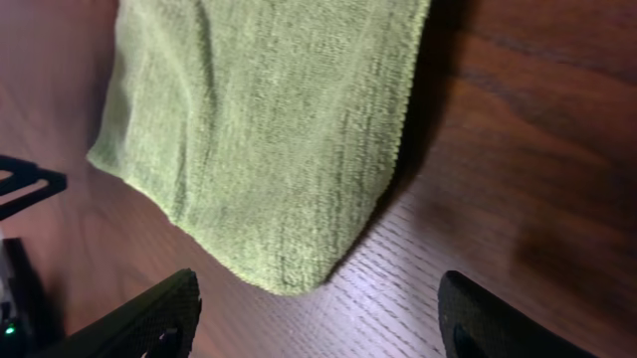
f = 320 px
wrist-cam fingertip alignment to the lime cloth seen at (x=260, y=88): left: 3 cm, then up: 4 cm
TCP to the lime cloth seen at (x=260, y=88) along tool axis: 11 cm
